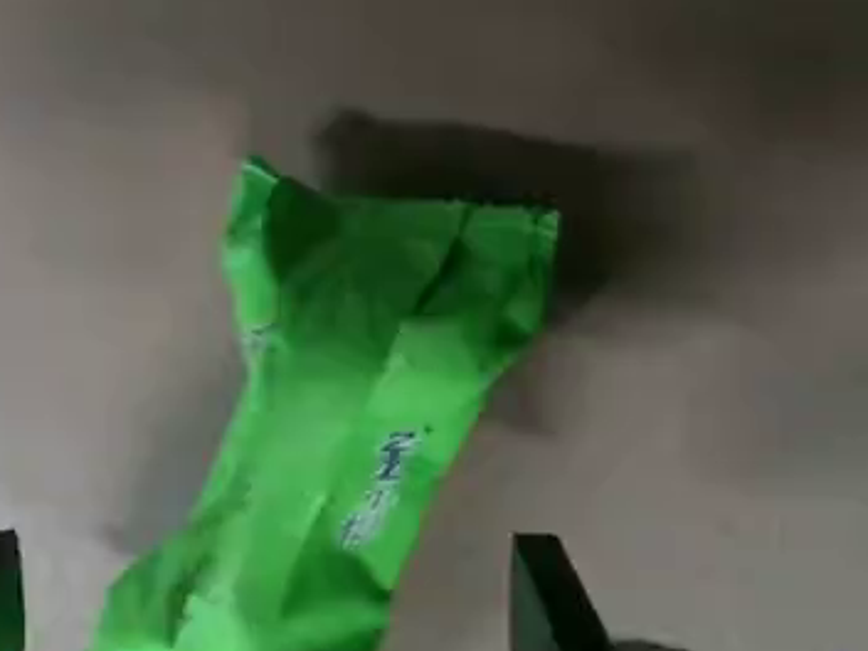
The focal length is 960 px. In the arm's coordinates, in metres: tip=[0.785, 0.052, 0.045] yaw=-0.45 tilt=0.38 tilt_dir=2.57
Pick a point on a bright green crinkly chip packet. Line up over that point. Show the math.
Bright green crinkly chip packet: at (383, 311)
Where the gripper would land: (271, 553)
Offset right in the image ≈ 0.017 m
Offset up in the image ≈ 0.040 m
Image right, in the arm's axes = (cos(yaw), sin(yaw)) = (cos(-0.45), sin(-0.45)) = (0.900, -0.435)
Image up, in the arm's axes = (-sin(yaw), cos(yaw)) = (0.435, 0.900)
Move = offset right × image right + offset up × image up = 0.017 × (0.900, -0.435) + 0.040 × (0.435, 0.900) = (0.033, 0.029) m
New position = tip + move = (0.785, 0.052) + (0.033, 0.029) = (0.818, 0.081) m
Length of the move = √(0.033² + 0.029²) = 0.044 m
Lined up to begin with (within 0.02 m)? 0.044 ≥ 0.02, so no
